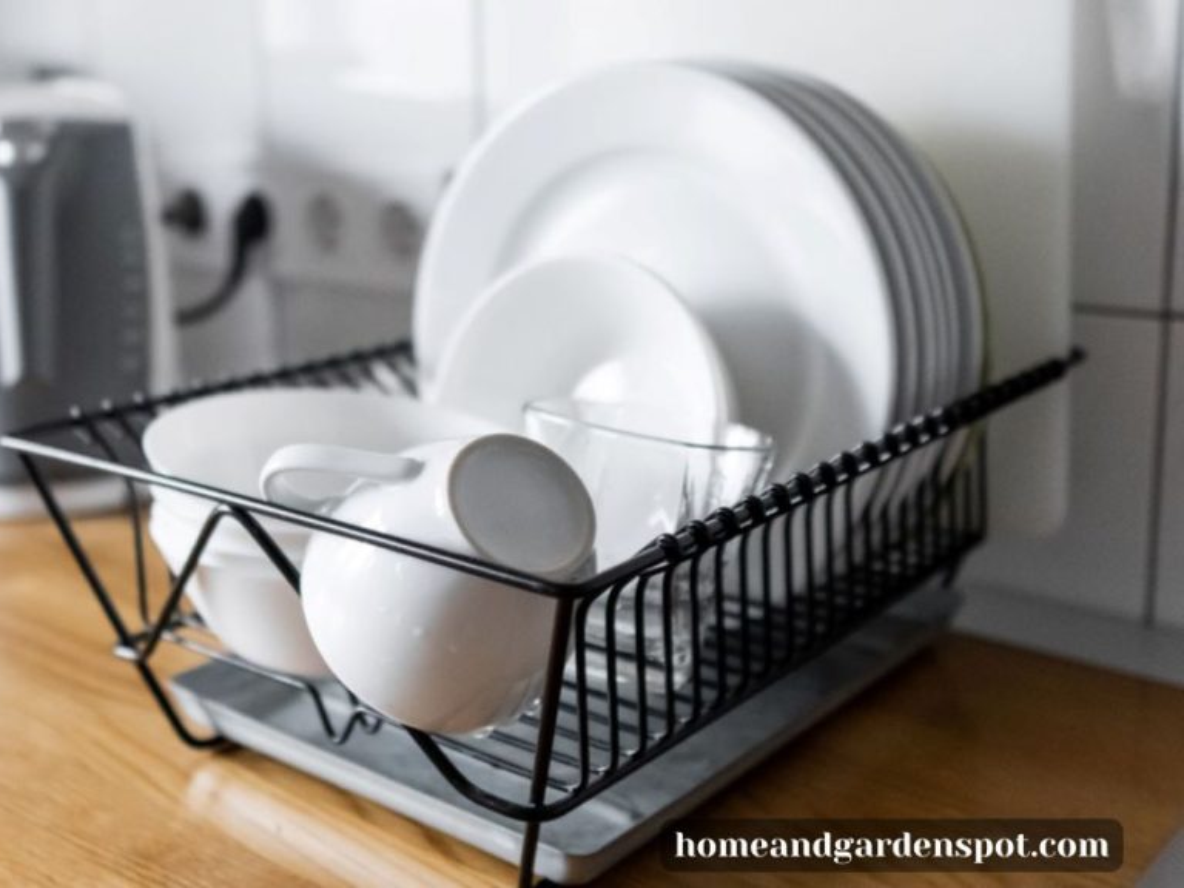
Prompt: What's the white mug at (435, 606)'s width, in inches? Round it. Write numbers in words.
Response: Four inches

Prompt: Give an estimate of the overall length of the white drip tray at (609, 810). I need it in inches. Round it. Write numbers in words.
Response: Thirteen inches

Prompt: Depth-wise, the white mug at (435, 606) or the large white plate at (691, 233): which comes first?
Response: The white mug

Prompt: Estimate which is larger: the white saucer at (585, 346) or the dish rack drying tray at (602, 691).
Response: The dish rack drying tray

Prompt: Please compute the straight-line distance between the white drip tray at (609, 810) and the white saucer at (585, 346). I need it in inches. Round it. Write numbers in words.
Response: Ten inches

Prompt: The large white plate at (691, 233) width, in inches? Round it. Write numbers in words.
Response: Nine inches

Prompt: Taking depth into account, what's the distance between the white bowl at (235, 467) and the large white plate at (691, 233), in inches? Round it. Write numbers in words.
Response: Eleven inches

